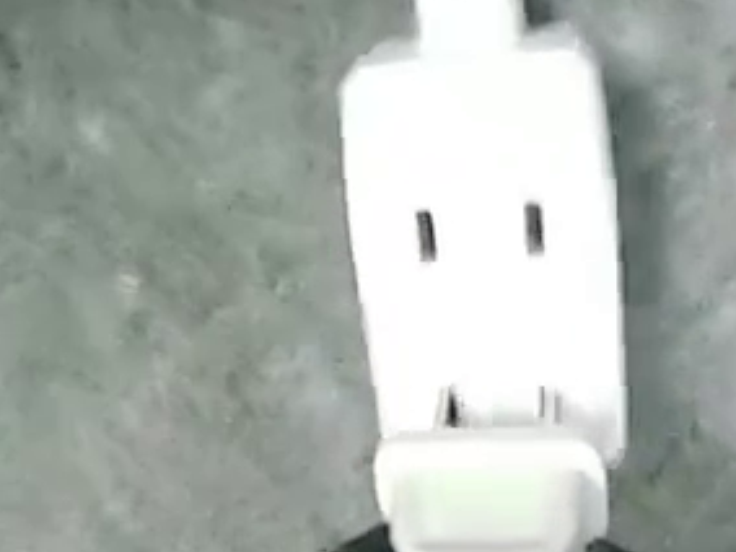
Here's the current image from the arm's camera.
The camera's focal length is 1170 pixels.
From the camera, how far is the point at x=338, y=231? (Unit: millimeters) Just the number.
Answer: 161
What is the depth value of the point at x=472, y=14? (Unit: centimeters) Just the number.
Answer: 13
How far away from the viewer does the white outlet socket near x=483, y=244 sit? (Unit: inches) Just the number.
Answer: 5
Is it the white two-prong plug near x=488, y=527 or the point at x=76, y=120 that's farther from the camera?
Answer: point at x=76, y=120
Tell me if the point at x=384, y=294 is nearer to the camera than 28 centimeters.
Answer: yes
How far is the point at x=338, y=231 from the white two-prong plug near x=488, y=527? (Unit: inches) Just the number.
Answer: 2
